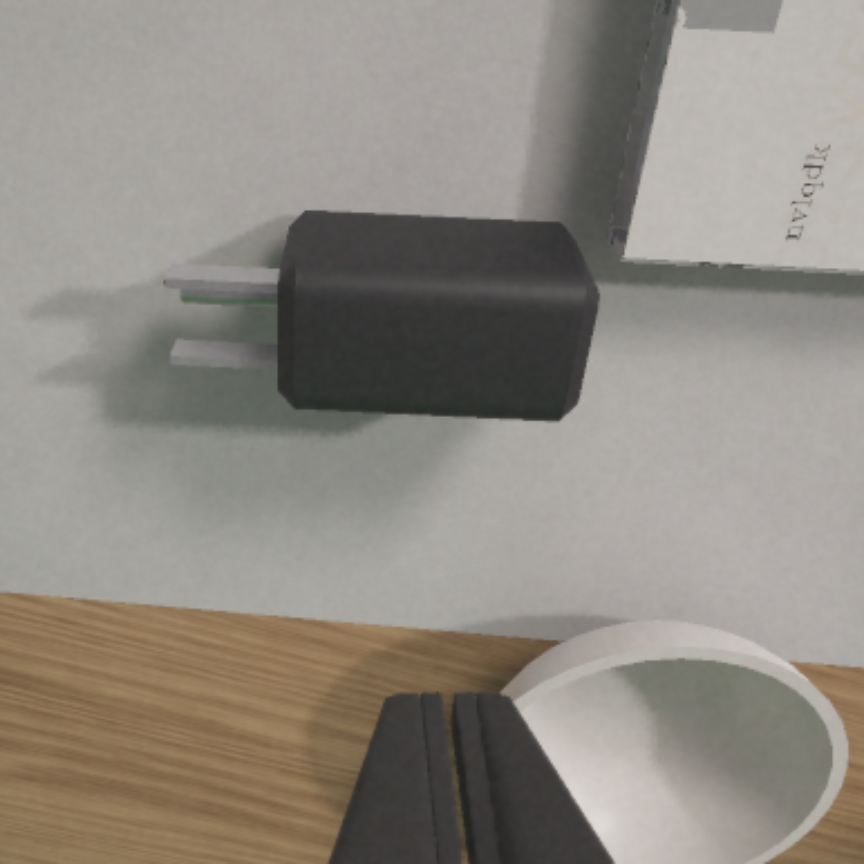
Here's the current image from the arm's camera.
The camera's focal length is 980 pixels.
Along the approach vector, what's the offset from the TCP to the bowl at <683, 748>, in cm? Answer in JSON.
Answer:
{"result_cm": 9.7}
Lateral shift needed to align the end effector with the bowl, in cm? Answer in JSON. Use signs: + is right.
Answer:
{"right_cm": 7.3}
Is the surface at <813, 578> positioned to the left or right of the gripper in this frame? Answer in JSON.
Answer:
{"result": "right"}
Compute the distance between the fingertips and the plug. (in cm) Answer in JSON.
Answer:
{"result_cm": 7.1}
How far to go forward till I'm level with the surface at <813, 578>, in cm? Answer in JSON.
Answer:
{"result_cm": 10.0}
